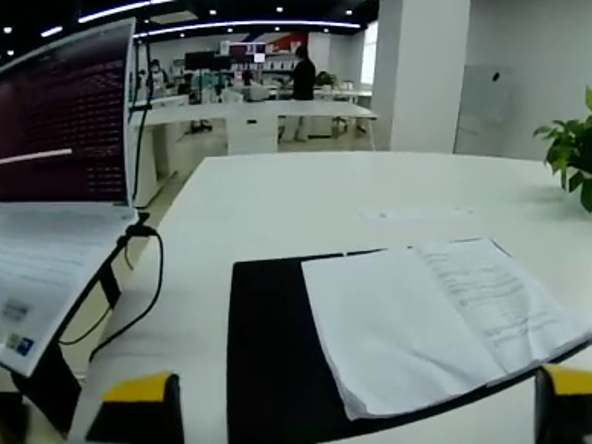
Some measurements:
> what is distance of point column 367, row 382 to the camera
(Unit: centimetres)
The distance from the camera to point column 367, row 382 is 29.8 cm.
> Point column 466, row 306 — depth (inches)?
In camera coordinates, point column 466, row 306 has a depth of 15.0 in.
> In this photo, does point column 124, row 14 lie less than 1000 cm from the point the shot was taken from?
Yes.
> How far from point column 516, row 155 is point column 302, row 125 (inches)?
The estimated distance from point column 516, row 155 to point column 302, row 125 is 125.5 in.
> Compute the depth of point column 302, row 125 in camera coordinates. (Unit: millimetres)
In camera coordinates, point column 302, row 125 has a depth of 4870 mm.
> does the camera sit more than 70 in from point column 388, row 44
Yes.
